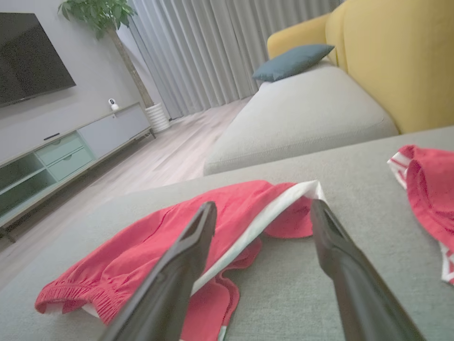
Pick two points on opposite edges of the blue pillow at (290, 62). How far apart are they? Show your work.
Actual size ≈ 51.4 cm
Edge pixels: (258, 79), (327, 45)
Size in pixels = sqrt((327 - 258)^2 + (79 - 45)^2) = 77 px
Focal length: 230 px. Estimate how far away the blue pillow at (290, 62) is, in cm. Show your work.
Depth = focal length * actual size / size in pixels = 230 * 51.4 / 77 = 153.5 cm
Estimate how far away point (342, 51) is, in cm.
142.0
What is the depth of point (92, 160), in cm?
222.6
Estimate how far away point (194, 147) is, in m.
2.161
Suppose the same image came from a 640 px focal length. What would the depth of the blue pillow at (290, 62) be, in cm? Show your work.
Depth = focal length * actual size / size in pixels = 640 * 51.4 / 77 = 427.2 cm
